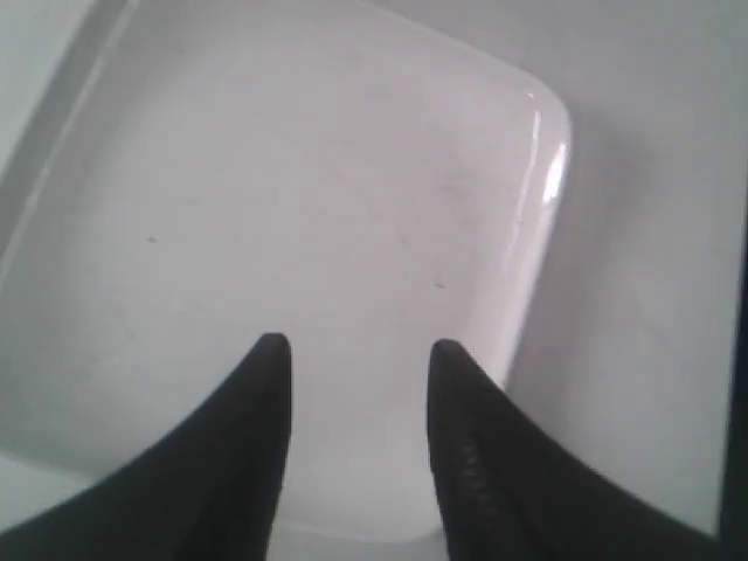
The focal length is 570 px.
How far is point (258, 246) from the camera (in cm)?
27.9
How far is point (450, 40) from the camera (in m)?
0.314
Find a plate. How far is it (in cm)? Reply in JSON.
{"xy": [292, 177], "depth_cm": 28.7}
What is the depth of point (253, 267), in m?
0.277
